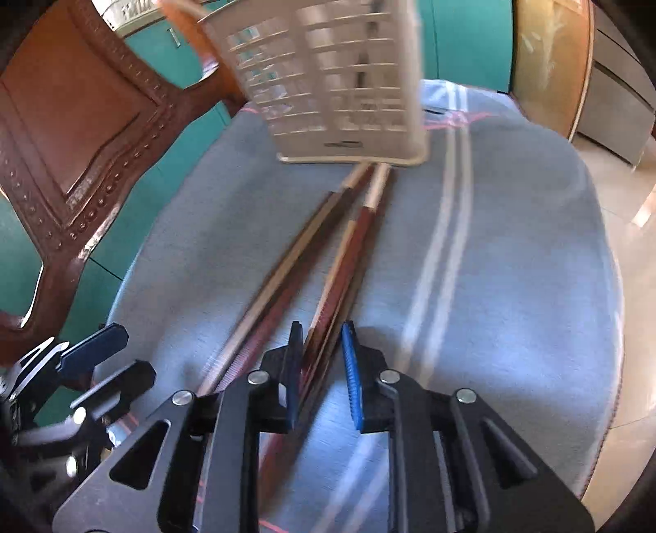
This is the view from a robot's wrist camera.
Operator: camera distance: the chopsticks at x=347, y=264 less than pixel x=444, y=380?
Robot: No.
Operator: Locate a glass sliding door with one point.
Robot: Not in the image.
